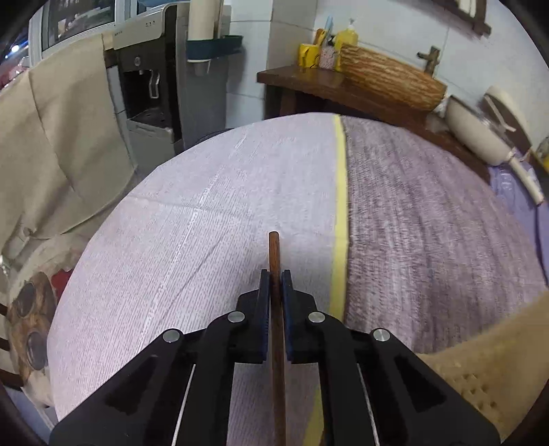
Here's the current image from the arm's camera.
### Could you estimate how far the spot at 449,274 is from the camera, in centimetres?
Around 14.4 cm

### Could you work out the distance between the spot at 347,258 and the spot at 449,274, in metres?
Around 0.114 m

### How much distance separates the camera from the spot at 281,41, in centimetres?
Around 53.4 cm

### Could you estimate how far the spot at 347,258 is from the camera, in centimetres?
Around 14.9 cm

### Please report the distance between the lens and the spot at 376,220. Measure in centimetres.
Around 17.4 cm

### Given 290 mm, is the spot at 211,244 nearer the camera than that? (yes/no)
Yes

